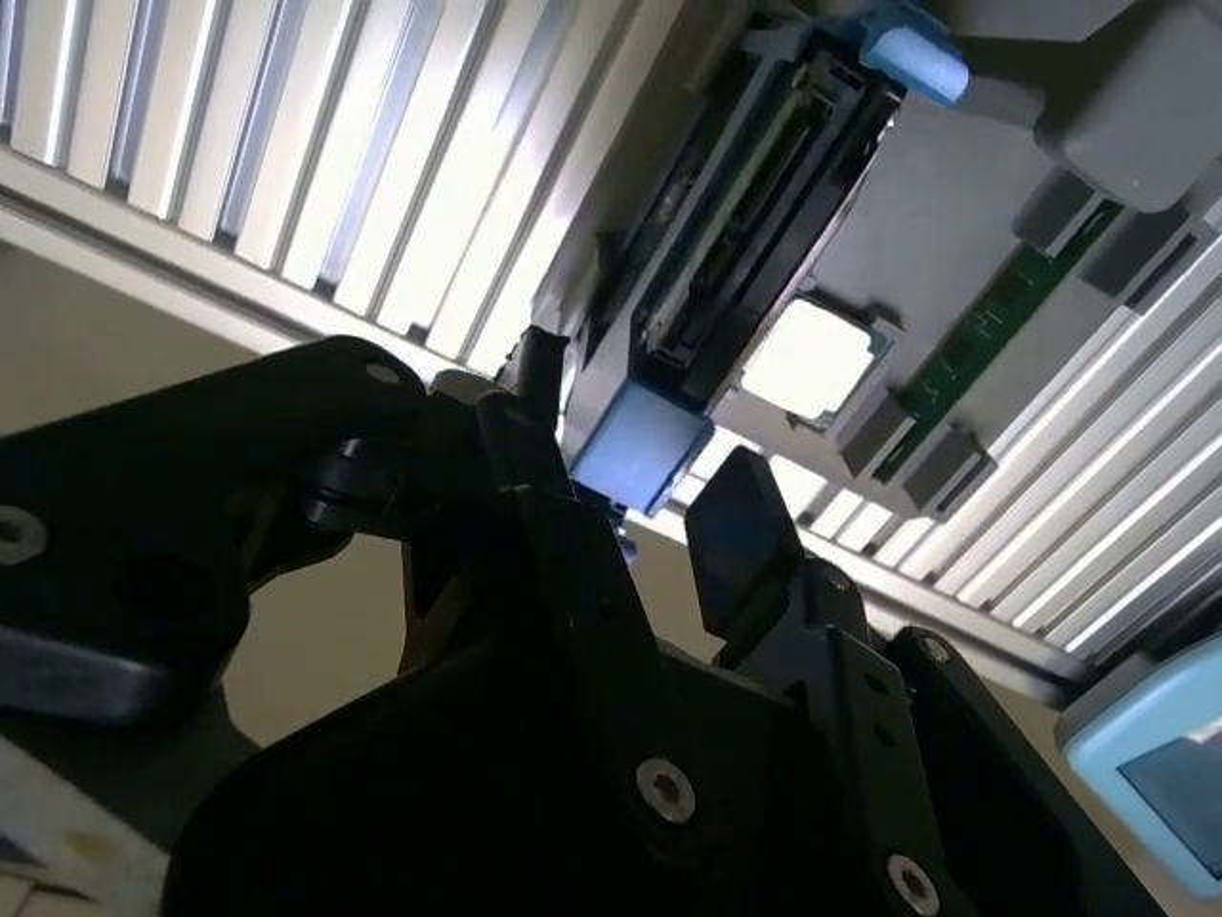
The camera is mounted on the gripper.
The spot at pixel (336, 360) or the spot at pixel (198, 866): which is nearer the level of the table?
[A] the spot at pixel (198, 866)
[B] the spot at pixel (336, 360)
[B] the spot at pixel (336, 360)
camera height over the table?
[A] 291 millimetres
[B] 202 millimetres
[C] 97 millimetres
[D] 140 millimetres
[A] 291 millimetres
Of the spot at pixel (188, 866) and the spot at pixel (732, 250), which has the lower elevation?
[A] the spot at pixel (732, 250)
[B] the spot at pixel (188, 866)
[A] the spot at pixel (732, 250)
